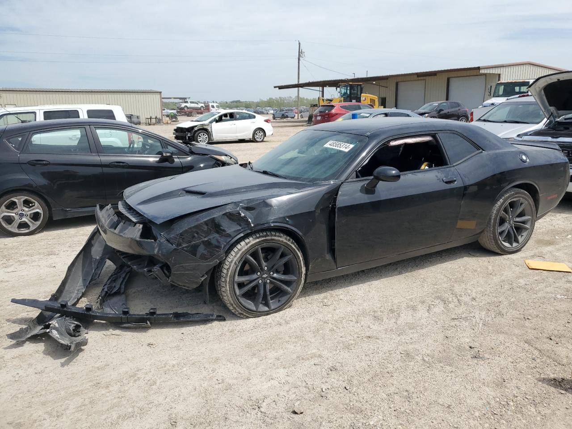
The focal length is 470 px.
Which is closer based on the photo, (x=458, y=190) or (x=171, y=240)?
(x=171, y=240)

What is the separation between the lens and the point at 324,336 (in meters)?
3.64

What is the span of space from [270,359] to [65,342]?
145 centimetres

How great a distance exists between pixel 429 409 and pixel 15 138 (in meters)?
6.29

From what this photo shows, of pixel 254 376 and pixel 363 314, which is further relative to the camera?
pixel 363 314

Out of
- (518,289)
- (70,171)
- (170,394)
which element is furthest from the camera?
(70,171)

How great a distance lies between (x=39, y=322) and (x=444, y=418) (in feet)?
9.78

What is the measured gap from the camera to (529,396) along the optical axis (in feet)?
9.49

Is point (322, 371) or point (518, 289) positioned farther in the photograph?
point (518, 289)

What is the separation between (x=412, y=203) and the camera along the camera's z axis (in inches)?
174

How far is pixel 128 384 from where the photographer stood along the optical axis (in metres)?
3.04

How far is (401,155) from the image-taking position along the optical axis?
4836 millimetres

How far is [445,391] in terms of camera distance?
2938 mm

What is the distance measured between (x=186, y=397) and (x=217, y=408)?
0.78 ft

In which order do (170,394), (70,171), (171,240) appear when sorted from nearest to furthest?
(170,394) < (171,240) < (70,171)

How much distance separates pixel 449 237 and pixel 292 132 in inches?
978

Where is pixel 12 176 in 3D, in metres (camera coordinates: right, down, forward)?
(-3.63, -0.51, 6.25)

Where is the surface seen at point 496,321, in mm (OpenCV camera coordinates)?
(1720, 879, 3855)

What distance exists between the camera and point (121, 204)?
14.7 ft

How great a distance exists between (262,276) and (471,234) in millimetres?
2454

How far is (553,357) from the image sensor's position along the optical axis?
333 centimetres

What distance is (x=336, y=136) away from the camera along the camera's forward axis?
476 cm

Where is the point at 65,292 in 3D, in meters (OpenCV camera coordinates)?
(-1.91, 0.67, 4.09)
